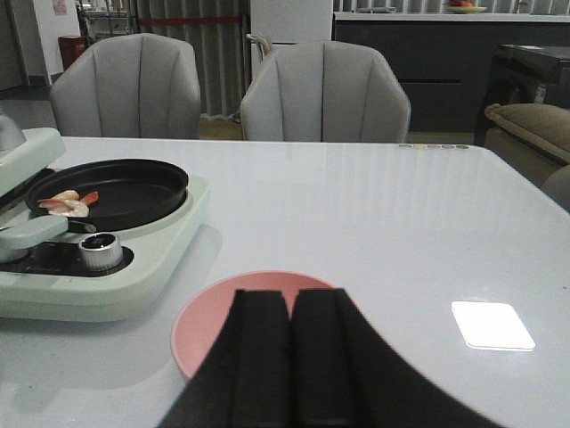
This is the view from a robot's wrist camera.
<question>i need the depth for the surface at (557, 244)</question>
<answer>Looks like 21.2 in.</answer>
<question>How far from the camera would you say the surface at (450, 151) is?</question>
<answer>I'd say 34.6 in.</answer>
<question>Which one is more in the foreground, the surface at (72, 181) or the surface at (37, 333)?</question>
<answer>That would be the surface at (37, 333).</answer>
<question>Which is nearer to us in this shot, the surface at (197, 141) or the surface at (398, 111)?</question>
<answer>It looks like the surface at (197, 141) is nearer.</answer>
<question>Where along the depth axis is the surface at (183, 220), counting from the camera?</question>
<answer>Estimated at 18.1 in.</answer>
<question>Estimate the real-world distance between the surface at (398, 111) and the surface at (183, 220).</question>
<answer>That's roughly 36.8 in.</answer>
